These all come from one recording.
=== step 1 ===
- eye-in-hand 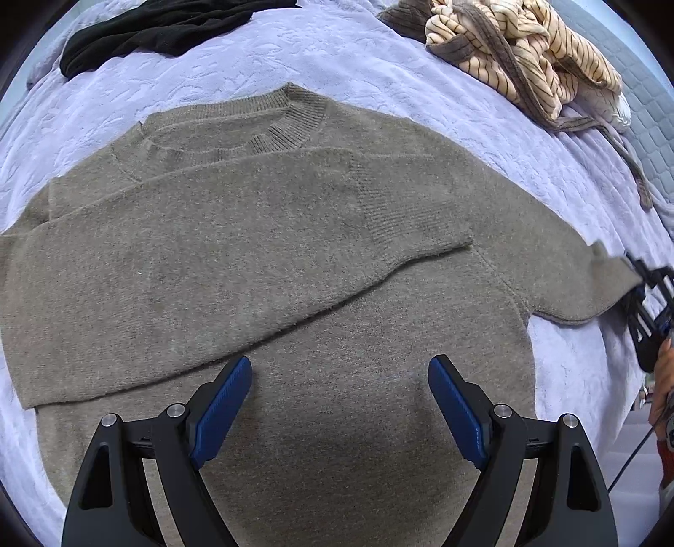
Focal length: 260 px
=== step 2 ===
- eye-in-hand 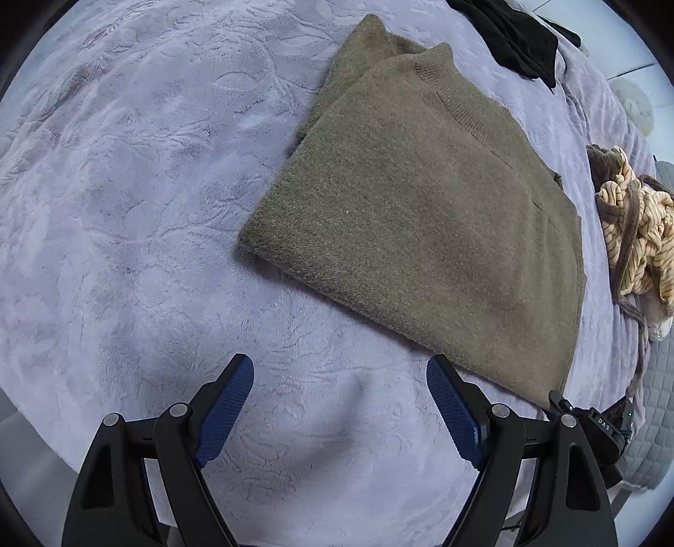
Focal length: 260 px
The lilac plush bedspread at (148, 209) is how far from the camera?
11.8 centimetres
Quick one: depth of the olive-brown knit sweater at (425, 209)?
16.7 centimetres
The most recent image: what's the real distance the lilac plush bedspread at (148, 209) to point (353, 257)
12.6 centimetres
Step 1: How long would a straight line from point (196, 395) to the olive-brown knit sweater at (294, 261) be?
8.7 centimetres
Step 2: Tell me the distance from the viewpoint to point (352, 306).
15.0 centimetres
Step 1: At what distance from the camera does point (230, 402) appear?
8.8 centimetres
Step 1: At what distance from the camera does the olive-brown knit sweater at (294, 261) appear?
14.1 centimetres
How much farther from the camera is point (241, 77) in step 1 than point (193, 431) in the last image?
11.5 centimetres
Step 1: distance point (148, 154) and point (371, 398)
22.5 centimetres
